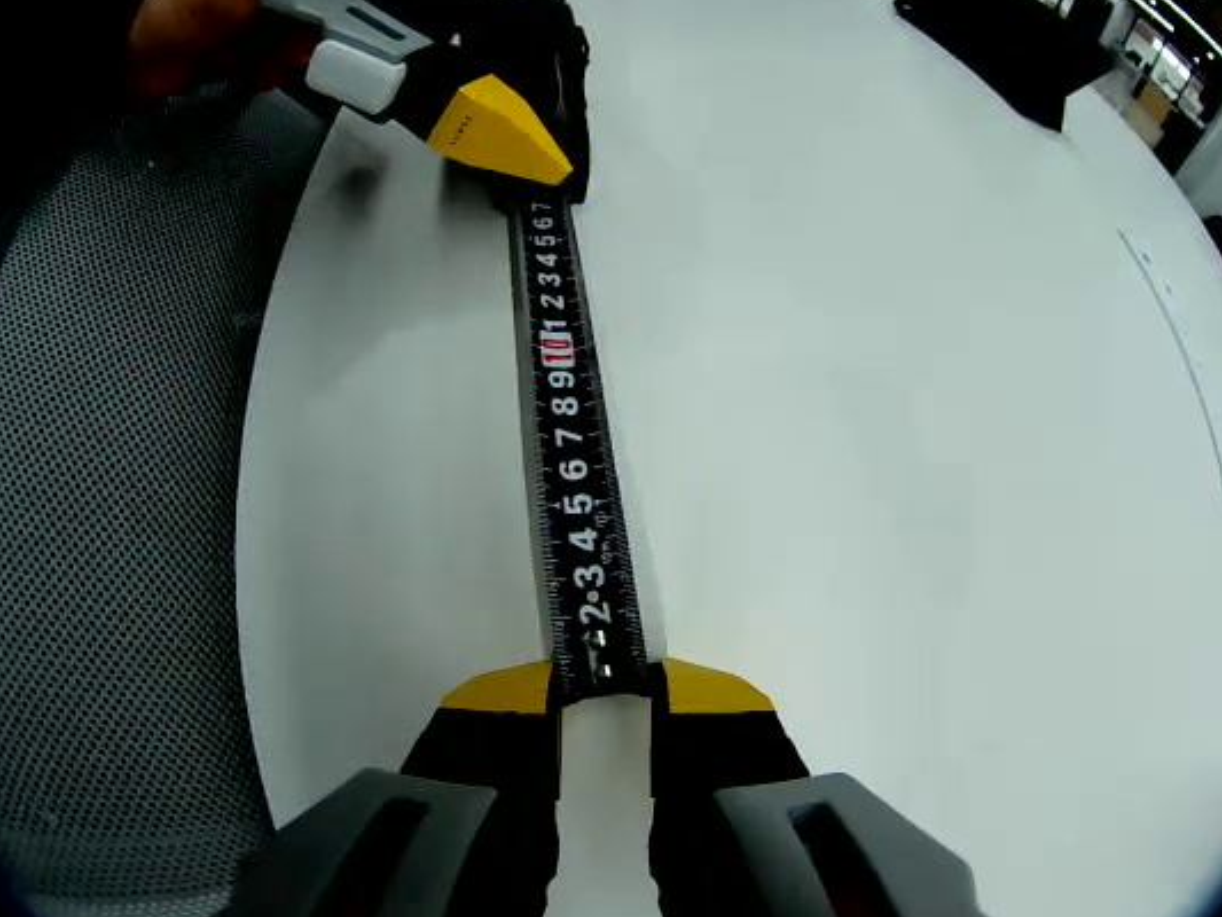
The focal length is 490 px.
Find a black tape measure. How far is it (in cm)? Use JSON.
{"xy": [581, 539], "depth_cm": 12.0}
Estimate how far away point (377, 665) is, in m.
0.127
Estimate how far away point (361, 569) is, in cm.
13.8
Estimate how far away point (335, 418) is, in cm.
15.8
